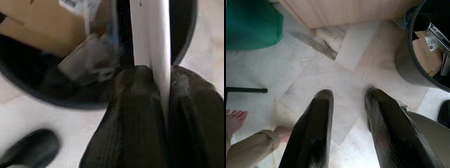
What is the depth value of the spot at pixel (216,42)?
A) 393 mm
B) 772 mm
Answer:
B
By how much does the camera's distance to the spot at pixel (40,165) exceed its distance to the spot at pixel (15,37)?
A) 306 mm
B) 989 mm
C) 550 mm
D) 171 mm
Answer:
D
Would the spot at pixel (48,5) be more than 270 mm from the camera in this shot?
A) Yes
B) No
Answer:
A
